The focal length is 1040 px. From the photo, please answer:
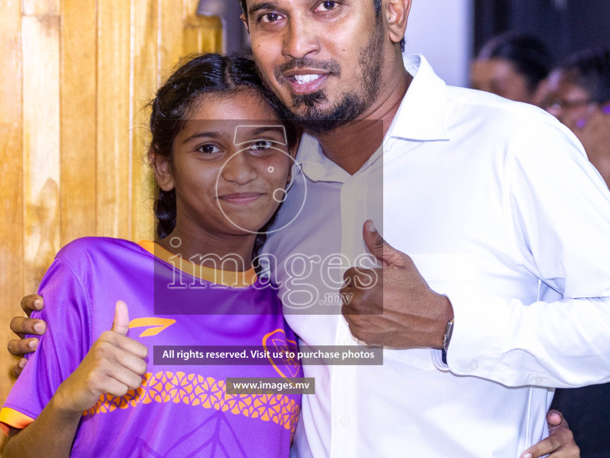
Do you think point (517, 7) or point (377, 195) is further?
point (517, 7)

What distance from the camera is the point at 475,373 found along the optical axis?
55.0 inches

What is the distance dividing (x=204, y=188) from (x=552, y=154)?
0.51m

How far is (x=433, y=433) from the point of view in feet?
4.83

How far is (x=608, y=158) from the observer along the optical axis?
2565mm

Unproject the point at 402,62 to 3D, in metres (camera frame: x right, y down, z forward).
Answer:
(0.15, -0.26, 1.62)

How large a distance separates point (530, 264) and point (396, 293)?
251mm

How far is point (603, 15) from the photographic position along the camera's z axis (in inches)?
194

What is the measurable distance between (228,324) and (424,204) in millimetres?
338

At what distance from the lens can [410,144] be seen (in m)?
1.54

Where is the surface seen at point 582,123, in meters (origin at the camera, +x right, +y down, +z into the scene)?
(0.74, -0.28, 2.81)

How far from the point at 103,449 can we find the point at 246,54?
71 centimetres

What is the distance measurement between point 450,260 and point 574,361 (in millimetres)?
222

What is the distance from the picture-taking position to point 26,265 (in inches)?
79.1

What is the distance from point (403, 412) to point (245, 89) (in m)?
0.55

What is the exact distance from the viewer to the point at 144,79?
6.62ft

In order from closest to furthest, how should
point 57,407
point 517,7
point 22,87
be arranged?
point 57,407, point 22,87, point 517,7

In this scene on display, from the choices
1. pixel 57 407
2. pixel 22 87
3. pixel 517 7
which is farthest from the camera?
pixel 517 7

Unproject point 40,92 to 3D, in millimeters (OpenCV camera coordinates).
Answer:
(-511, -264, 1993)

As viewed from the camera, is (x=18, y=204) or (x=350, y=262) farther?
(x=18, y=204)

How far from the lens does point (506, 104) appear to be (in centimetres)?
152

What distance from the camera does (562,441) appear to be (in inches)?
60.6

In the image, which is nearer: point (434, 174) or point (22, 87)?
point (434, 174)
